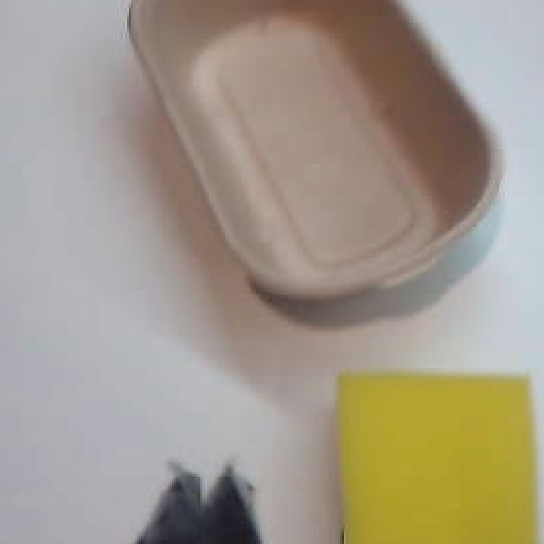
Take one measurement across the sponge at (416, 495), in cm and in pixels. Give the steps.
Real span ~ 6.3 cm
Edges: (341, 498), (537, 492)
Span in the image = sqrt((537 - 341)**2 + (498 - 492)**2) = 196 px
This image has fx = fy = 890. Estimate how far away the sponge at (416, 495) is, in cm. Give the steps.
Distance from the camera = focal length * real span / span in the image = 890 * 6.3 / 196 = 28.6 cm
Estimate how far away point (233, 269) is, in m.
0.380
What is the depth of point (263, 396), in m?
0.349
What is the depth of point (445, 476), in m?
0.292
